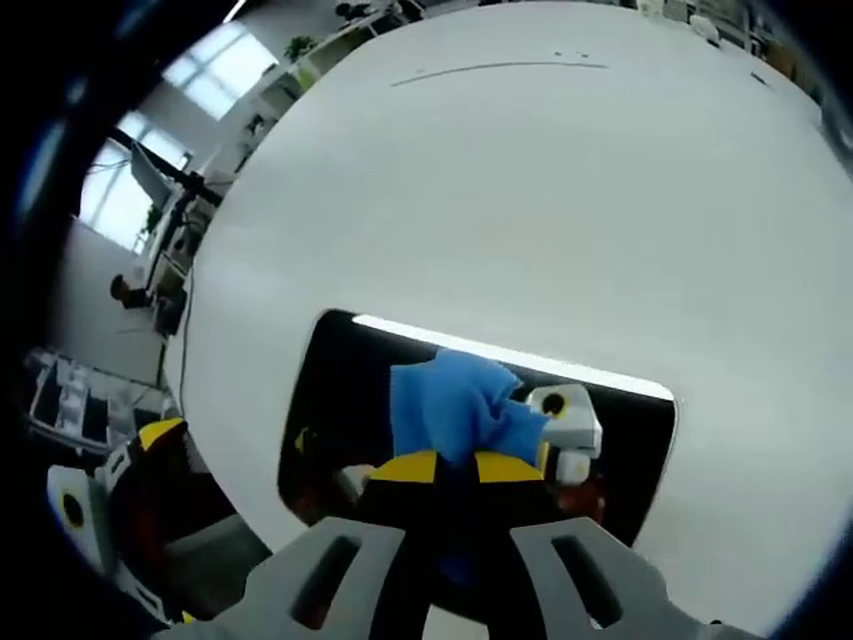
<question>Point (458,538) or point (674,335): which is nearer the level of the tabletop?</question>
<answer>point (674,335)</answer>
